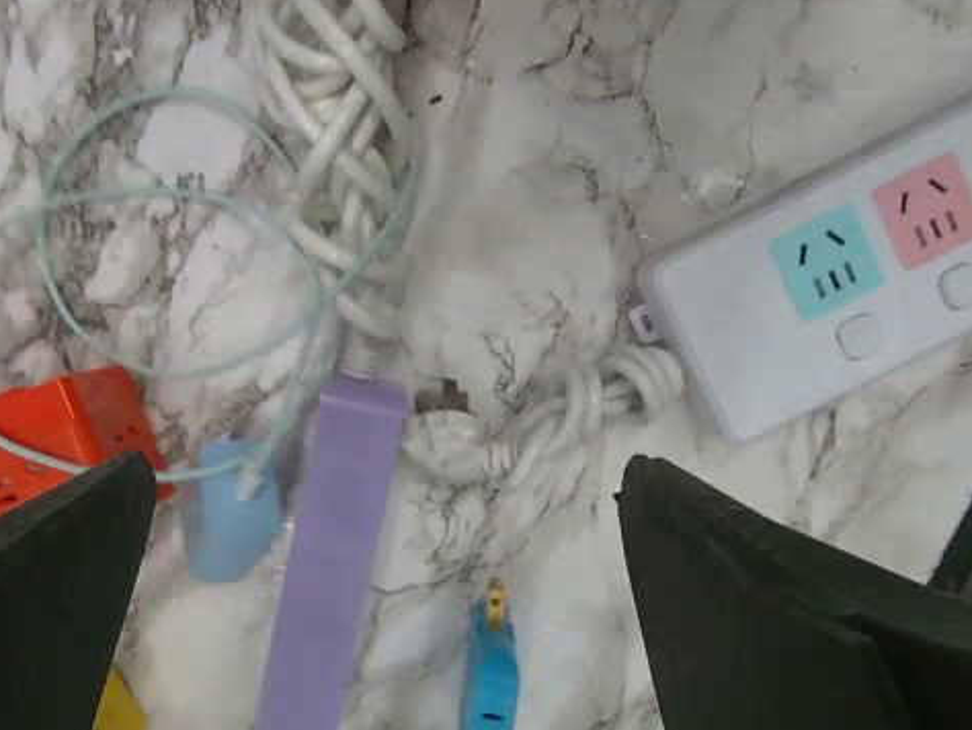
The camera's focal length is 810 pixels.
**Question:** In a mirrored copy of this image, which would be further right, the orange cube at (x=29, y=439) or the purple strip?
**Answer:** the orange cube

**Question:** If a cloth is pulled across the picture starting from the left edge, which gets covered first: the purple strip or the orange cube at (x=29, y=439)?
**Answer:** the orange cube

